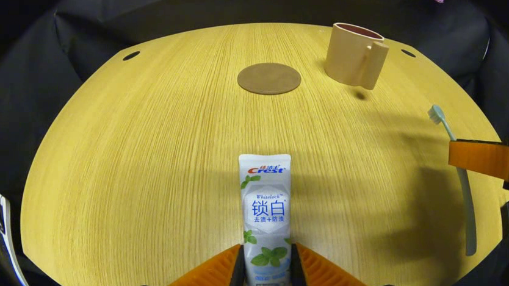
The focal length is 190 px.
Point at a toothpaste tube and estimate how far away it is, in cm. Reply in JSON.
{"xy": [266, 230], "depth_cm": 11.5}
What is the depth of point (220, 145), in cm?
18.0
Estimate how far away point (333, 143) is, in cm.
18.7
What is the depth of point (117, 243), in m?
0.124
